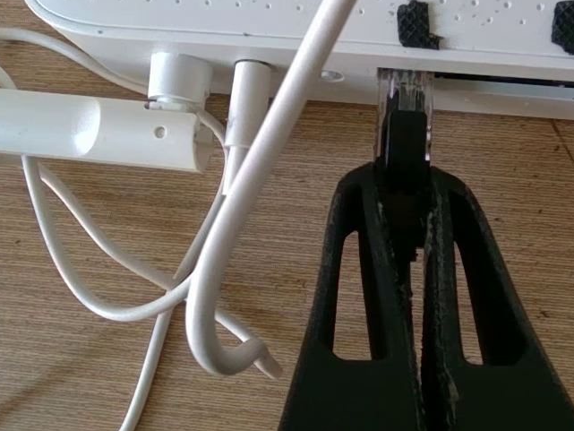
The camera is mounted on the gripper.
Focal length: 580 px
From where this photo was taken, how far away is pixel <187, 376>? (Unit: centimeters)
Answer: The camera is 16.6 centimeters from pixel <187, 376>.
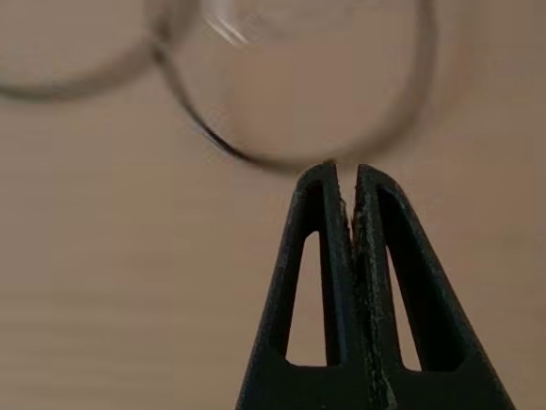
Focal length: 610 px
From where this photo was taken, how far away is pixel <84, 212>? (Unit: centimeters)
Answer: The camera is 40.0 centimeters from pixel <84, 212>.
